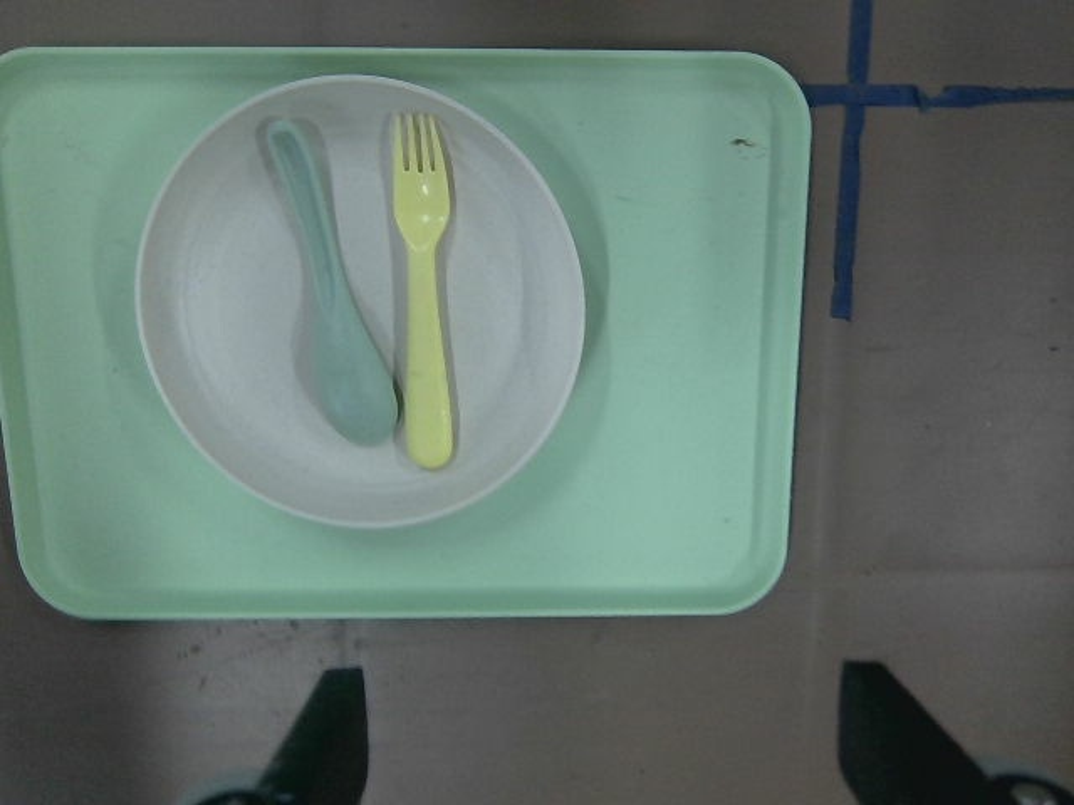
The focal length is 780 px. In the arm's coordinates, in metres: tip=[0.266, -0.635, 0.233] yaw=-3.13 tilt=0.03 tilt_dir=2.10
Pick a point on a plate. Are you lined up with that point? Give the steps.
Plate: pixel (225, 306)
Where the gripper would land: (559, 466)
Gap right in the image ≈ -0.155 m
Gap up in the image ≈ 0.081 m
Image right, in the arm's axes = (cos(yaw), sin(yaw)) = (cos(-3.13), sin(-3.13)) = (-1.000, -0.012)
Image up, in the arm's axes = (-sin(yaw), cos(yaw)) = (0.012, -1.000)
Move = gap right * image right + gap up * image up = -0.155 * (-1.000, -0.012) + 0.081 * (0.012, -1.000) = (0.156, -0.079) m
Target = tip + move = (0.266, -0.635) + (0.156, -0.079) = (0.422, -0.714) m
Distance to move = sqrt(0.156^2 + (-0.079)^2) = 0.175 m
Lined up (within 0.02 m)? 0.175 >= 0.02, so no
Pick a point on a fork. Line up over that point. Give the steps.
Fork: pixel (420, 166)
Where the gripper would land: (559, 466)
Gap right in the image ≈ -0.063 m
Gap up in the image ≈ 0.143 m
Image right, in the arm's axes = (cos(yaw), sin(yaw)) = (cos(-3.13), sin(-3.13)) = (-1.000, -0.012)
Image up, in the arm's axes = (-sin(yaw), cos(yaw)) = (0.012, -1.000)
Move = gap right * image right + gap up * image up = -0.063 * (-1.000, -0.012) + 0.143 * (0.012, -1.000) = (0.065, -0.142) m
Target = tip + move = (0.266, -0.635) + (0.065, -0.142) = (0.331, -0.777) m
Distance to move = sqrt(0.065^2 + (-0.142)^2) = 0.156 m
Lined up already (within 0.02 m)? 0.156 >= 0.02, so no
